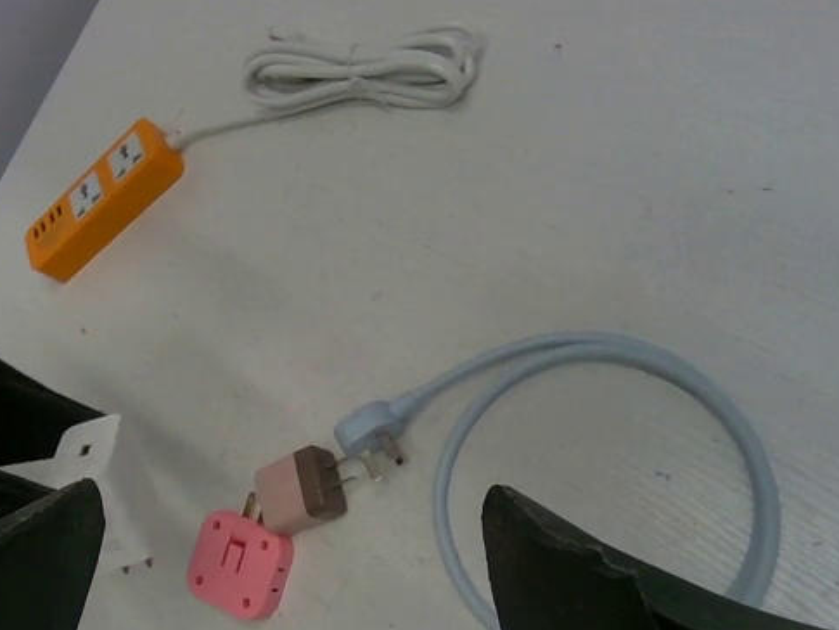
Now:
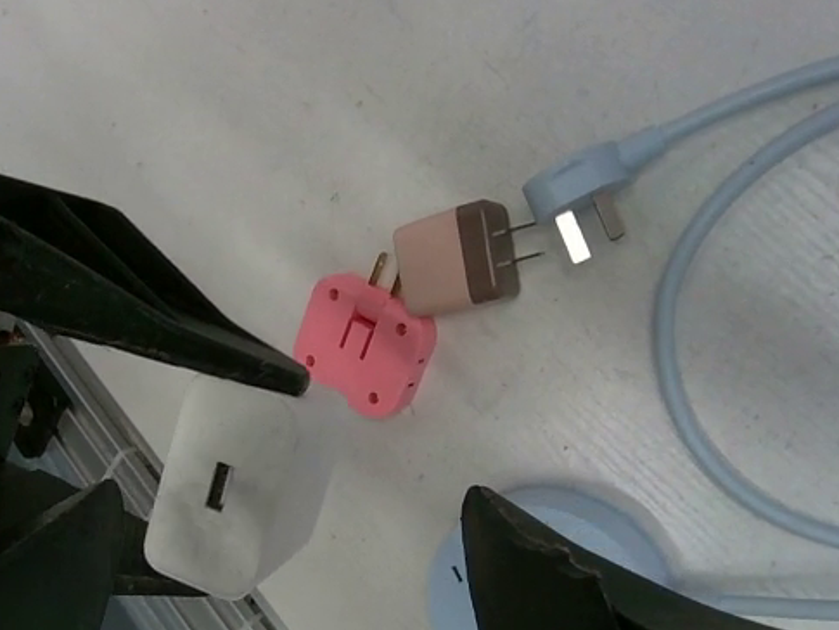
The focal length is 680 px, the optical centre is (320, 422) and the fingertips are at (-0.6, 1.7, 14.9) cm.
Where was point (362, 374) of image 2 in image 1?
[237, 585]
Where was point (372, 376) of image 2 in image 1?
[245, 585]
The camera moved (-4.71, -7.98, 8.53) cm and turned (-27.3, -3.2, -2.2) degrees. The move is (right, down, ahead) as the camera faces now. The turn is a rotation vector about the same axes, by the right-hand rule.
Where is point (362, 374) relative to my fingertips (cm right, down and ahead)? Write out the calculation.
Match in image 1: (237, 585)
Lens distortion: small
Corrected for the turn = (237, 585) rotated by (27.3, 3.2, 2.2) degrees = (276, 252)
Disparity in y = 252 - 374 = -122 px
Pixels from centre = 252 - 422 = -170 px
Depth = (focal length * move down - pixels from centre * move ahead) / disparity = (680 * (-7.98) - (-170) * 8.53) / (-122) = (-5426.4 - (-1450.1)) / (-122) = -3976.3 / (-122) = 32.6 cm
Right of the camera = (x - centre x) * depth / focal length = (362 - 320) * 32.6 / 680 = 2.0 cm
Down from the camera = (y - centre y) * depth / focal length = (374 - 422) * 32.6 / 680 = -2.3 cm
Offset = (right, down, depth) - fingertips = (2.0, -2.3, 32.6) - (-0.6, 1.7, 14.9) = (2.6, -4.0, 17.7) cm
Between the fingers? no
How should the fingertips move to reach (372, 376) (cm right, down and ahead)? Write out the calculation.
Match in image 1: (245, 585)
Lens distortion: small
Corrected for the turn = (245, 585) rotated by (27.3, 3.2, 2.2) degrees = (284, 252)
Disparity in y = 252 - 376 = -124 px
Pixels from centre = 252 - 422 = -170 px
Depth = (focal length * move down - pixels from centre * move ahead) / disparity = (680 * (-7.98) - (-170) * 8.53) / (-124) = (-5426.4 - (-1450.1)) / (-124) = -3976.3 / (-124) = 32.1 cm
Right of the camera = (x - centre x) * depth / focal length = (372 - 320) * 32.1 / 680 = 2.5 cm
Down from the camera = (y - centre y) * depth / focal length = (376 - 422) * 32.1 / 680 = -2.2 cm
Offset = (right, down, depth) - fingertips = (2.5, -2.2, 32.1) - (-0.6, 1.7, 14.9) = (3.1, -3.9, 17.2) cm
Between the fingers? no
